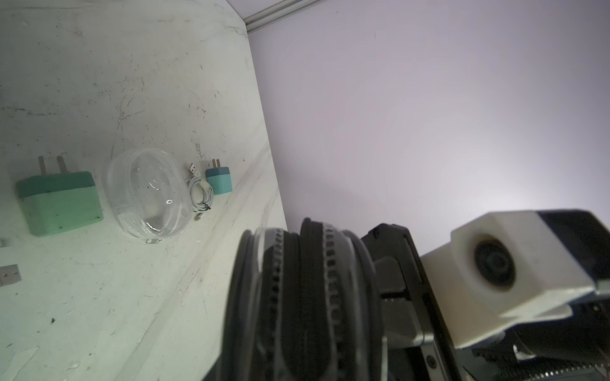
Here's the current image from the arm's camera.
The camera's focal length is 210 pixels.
If you nudge a selection box from the light blue charger at pixel <218, 180> to the loose mint-green charger at pixel <59, 201> on this image using arrow keys, do you press right or left?
left
Which way in the image would the loose mint-green charger at pixel <59, 201> need to slide to cover the light blue charger at pixel <218, 180>, left or right?
right
If the camera were focused on the light blue charger at pixel <218, 180>, would switching to the loose mint-green charger at pixel <59, 201> mean focusing farther away?
no
